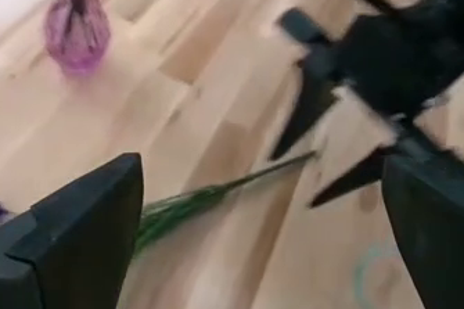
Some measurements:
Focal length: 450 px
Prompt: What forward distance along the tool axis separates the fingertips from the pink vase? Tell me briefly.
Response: Looks like 28.7cm.

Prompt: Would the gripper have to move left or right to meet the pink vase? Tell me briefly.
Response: That's left.

